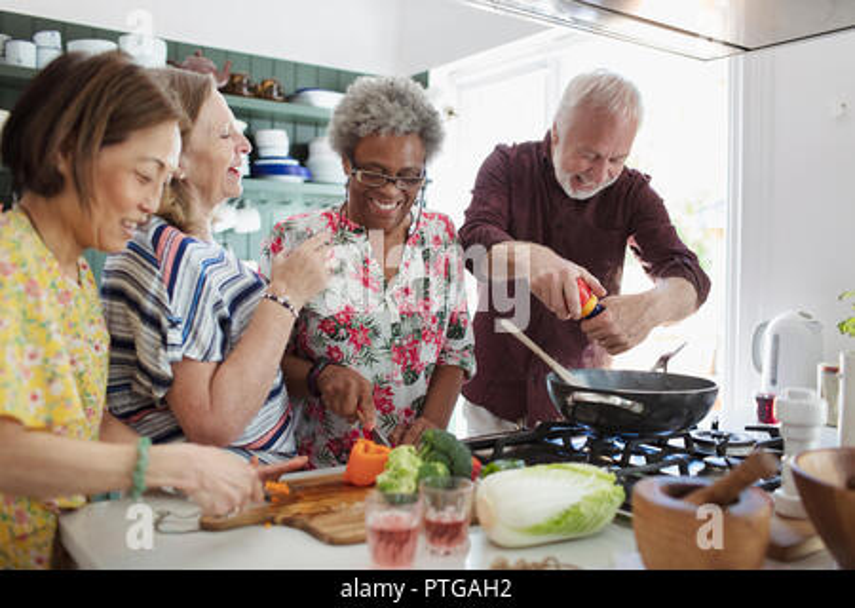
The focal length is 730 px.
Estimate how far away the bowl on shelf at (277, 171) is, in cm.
379.5
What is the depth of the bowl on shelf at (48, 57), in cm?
319.1
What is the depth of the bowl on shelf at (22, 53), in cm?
312.7
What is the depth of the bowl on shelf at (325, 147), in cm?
399.6
